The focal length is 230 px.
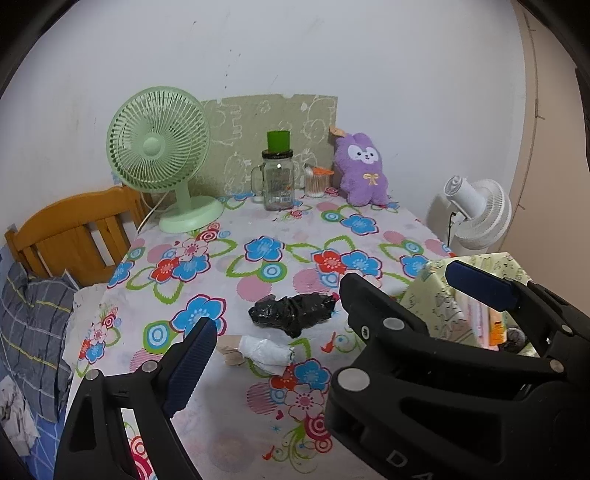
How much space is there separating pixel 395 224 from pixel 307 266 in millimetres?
260

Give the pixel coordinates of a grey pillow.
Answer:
[33,325]

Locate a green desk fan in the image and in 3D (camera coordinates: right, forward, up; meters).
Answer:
(159, 158), at (-0.247, 0.323, 0.178)

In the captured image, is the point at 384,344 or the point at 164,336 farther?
the point at 164,336

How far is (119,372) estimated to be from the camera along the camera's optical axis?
0.657ft

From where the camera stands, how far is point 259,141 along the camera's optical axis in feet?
1.822

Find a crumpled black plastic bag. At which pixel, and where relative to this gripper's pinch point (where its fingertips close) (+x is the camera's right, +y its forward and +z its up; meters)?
[291, 314], offset (-0.006, 0.134, -0.032)

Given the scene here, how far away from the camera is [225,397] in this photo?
0.661ft

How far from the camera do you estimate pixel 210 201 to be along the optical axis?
54.0 centimetres

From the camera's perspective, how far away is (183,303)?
30.5 cm

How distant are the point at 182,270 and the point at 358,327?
14.15 inches

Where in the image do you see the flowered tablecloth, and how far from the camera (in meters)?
(257, 266), 0.374 meters

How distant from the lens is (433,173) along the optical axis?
0.706 metres

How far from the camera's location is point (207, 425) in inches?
6.79

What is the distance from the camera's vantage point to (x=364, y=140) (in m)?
0.563

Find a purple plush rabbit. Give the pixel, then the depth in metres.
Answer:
(363, 170), 0.532 metres

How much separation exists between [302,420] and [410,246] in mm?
375

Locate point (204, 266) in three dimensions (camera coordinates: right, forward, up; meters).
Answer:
(-0.163, 0.375, -0.014)

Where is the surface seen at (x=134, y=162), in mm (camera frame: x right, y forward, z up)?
(-298, 310, 175)

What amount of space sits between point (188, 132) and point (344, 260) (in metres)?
0.361

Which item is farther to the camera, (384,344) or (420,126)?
(420,126)

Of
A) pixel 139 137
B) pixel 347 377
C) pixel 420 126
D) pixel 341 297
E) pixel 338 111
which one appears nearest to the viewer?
pixel 347 377

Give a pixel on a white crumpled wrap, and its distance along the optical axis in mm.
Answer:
[264, 353], 233 mm
